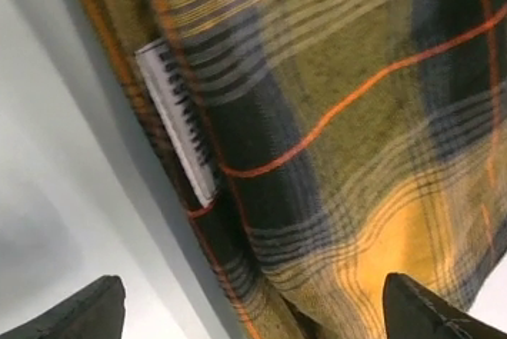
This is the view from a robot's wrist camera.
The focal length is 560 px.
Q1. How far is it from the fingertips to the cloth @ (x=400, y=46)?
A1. 0.081 m, roughly.

